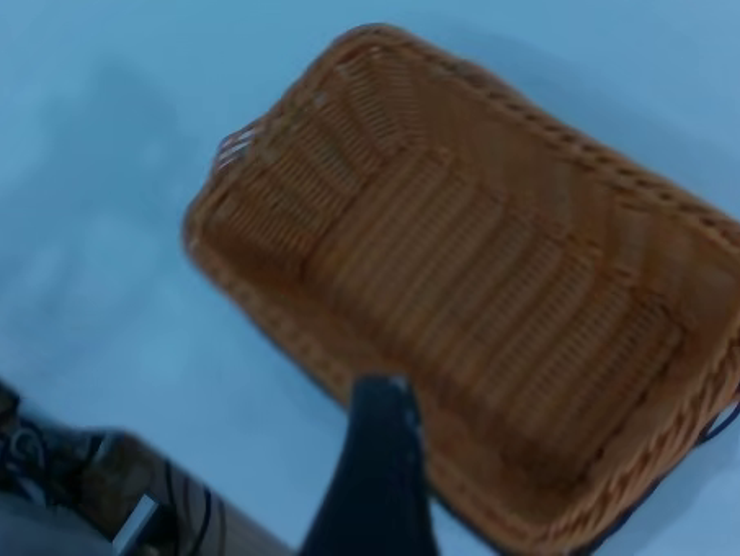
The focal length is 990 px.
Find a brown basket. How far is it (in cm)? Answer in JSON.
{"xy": [405, 221], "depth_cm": 66.8}
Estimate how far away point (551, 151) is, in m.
0.564
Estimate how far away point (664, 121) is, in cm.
68.2
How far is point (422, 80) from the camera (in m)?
0.625
